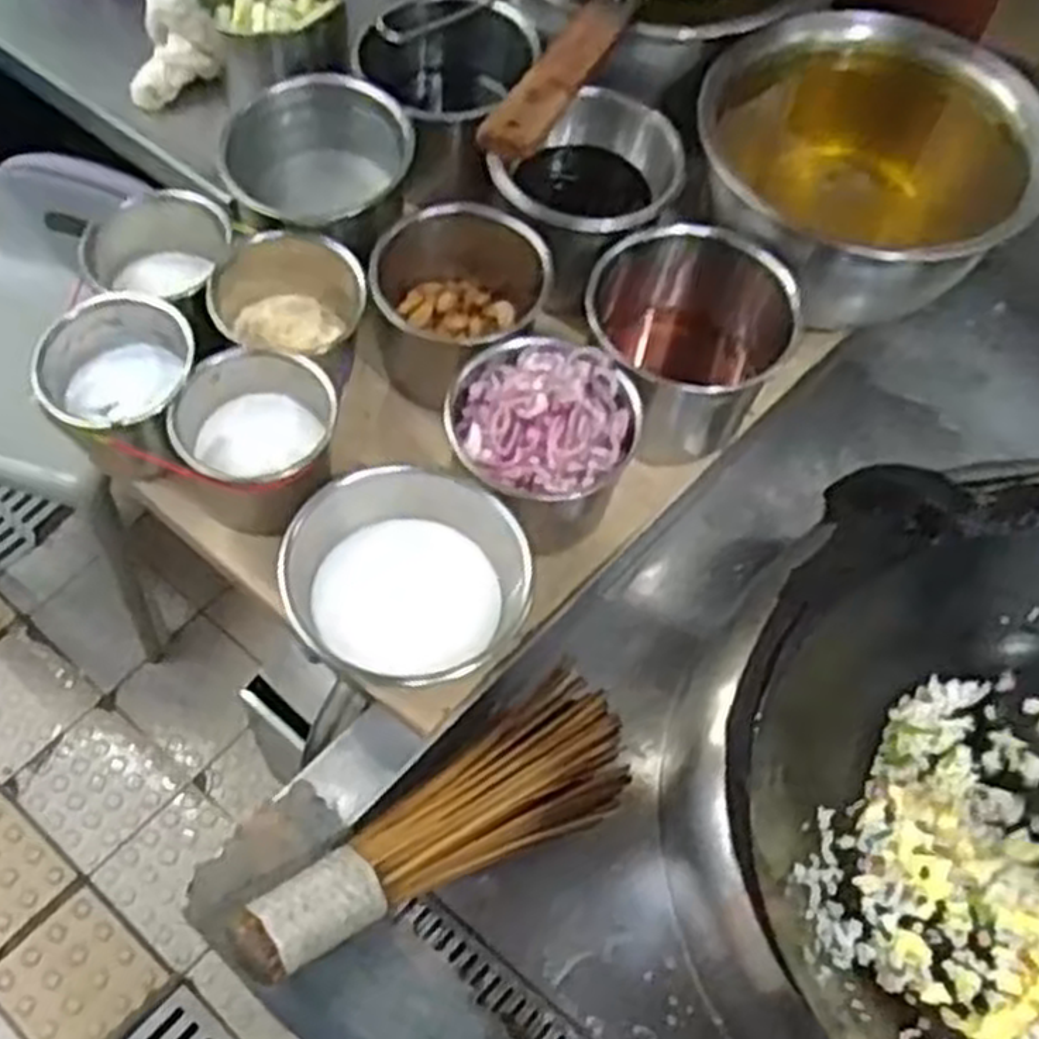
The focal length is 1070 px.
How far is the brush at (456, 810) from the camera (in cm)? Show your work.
Edges: (263, 981), (618, 716)
True span across the view ≈ 28.7 cm
Span in pixels = √((618 − 263)² + (981 − 716)²) = 443 px
Distance = focal length × true span / span in pixels = 1070 × 28.7 / 443 = 69.3 cm
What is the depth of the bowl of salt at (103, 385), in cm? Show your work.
Edges: (112, 293), (113, 477)
True span across the view ≈ 14.3 cm
Span in pixels = √((113 − 112)² + (477 − 293)²) = 184 px
Distance = focal length × true span / span in pixels = 1070 × 14.3 / 184 = 83.2 cm
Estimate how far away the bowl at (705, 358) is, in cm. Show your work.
Edges: (688, 223), (688, 464)
True span across the view ≈ 18.4 cm
Span in pixels = 464 − 223 = 241 px
Distance = focal length × true span / span in pixels = 1070 × 18.4 / 241 = 81.7 cm
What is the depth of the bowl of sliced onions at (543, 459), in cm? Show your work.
Edges: (466, 365), (600, 520)
True span across the view ≈ 15.2 cm
Span in pixels = √((600 − 466)² + (520 − 365)²) = 205 px
Distance = focal length × true span / span in pixels = 1070 × 15.2 / 205 = 79.3 cm
